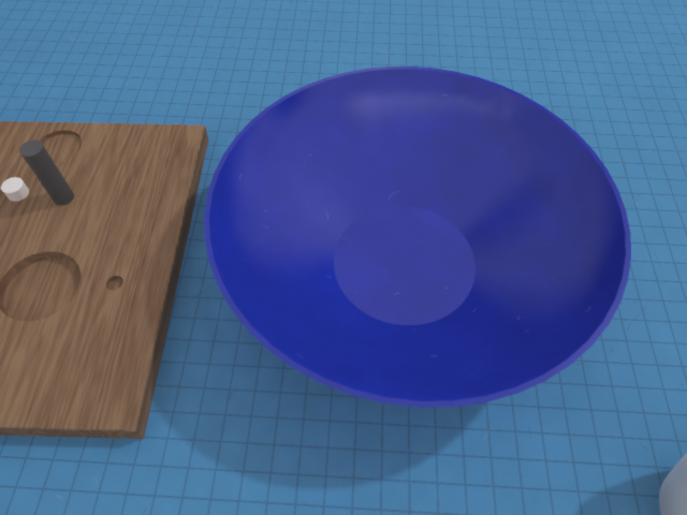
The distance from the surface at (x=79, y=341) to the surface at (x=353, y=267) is 132 mm.
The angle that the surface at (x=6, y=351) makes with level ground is 0°.
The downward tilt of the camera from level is 57°.
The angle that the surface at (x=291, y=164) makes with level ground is 41°.
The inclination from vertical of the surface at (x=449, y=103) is 40°.
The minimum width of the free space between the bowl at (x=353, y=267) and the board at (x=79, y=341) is 41 mm.
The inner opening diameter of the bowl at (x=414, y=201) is 179 mm.
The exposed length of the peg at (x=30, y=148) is 37 mm.
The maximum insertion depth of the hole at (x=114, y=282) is 3 mm.
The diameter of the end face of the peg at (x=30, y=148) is 11 mm.
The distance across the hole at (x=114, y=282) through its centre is 8 mm.
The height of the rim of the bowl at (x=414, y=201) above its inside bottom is 49 mm.
